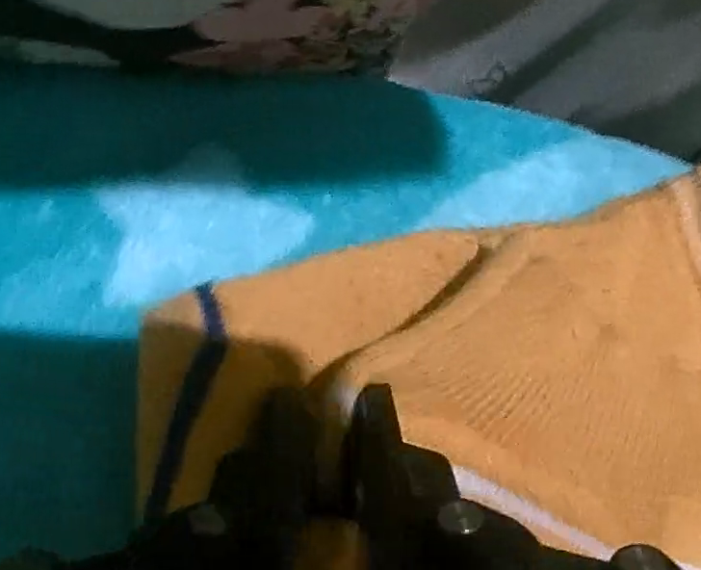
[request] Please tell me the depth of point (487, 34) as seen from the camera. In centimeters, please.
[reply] About 22.8cm from the camera.
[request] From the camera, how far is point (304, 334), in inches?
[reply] Estimated at 5.4in.
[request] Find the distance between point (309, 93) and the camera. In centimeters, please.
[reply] 17.3cm from the camera.
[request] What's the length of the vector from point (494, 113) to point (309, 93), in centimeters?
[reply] About 6.5cm apart.
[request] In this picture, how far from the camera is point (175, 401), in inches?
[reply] Around 4.8in.
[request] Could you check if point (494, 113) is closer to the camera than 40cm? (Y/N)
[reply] Y.
